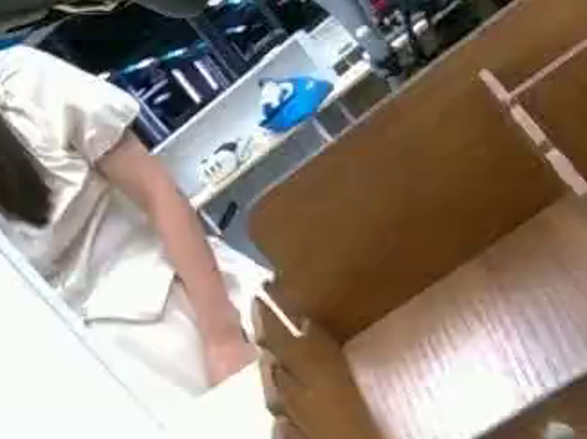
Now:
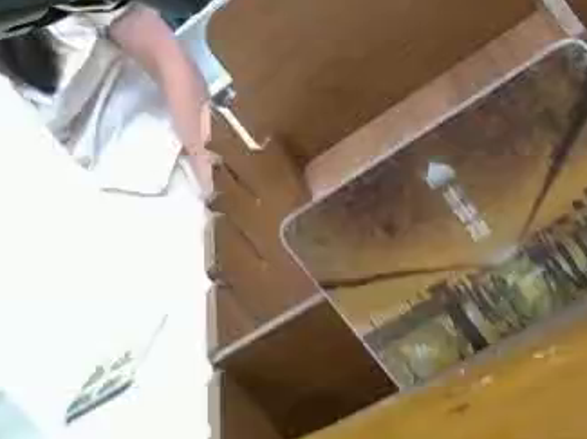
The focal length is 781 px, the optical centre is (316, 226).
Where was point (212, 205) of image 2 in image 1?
[274, 408]
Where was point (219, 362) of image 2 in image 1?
out of view
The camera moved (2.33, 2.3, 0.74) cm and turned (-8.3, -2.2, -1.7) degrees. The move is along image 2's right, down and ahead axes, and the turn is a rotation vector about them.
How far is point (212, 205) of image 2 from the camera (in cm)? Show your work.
Match in image 1: (274, 408)
Lens distortion: small
Corrected for the turn = (274, 408) rotated by (8.3, 2.2, 1.7) degrees = (301, 291)
Shift in x = 301 - 212 = 89 px
Pixels from centre = 301 - 316 = -15 px
Depth = (focal length * move right - pixels from centre * move ahead) / shift = (781 * 2.33 - (-15) * 0.74) / 89 = (1819.73 - (-11.1)) / 89 = 1830.83 / 89 = 20.6 cm
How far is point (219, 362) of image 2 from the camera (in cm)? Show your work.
Match in image 1: out of view, so can't triangulate
Estimated depth ≈ 16.1 cm
